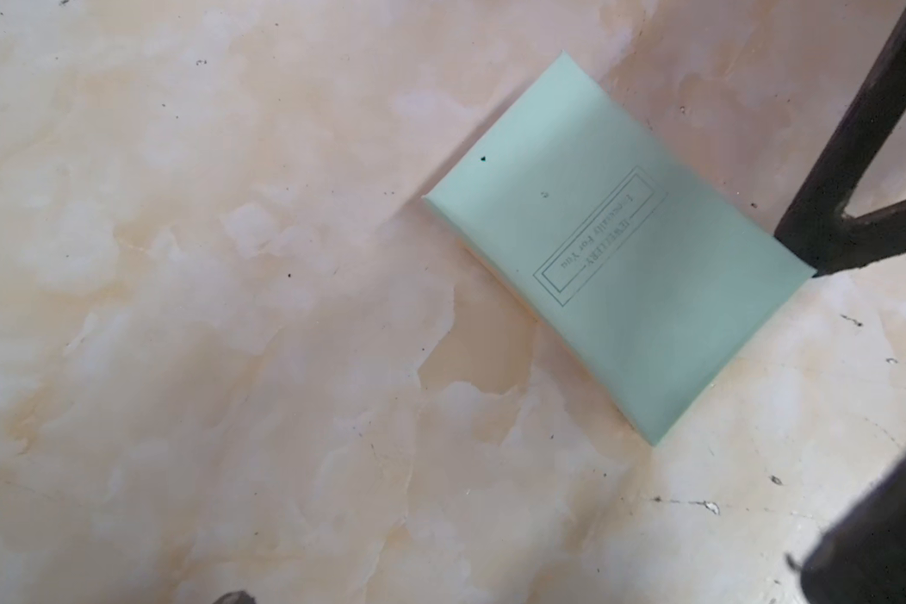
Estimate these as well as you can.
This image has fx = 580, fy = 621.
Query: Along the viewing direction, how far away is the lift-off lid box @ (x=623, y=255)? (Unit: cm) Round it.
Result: 13 cm
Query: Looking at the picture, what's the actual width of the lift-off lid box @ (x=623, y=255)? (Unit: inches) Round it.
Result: 2 in
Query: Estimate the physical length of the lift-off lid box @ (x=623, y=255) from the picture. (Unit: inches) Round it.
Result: 3 in
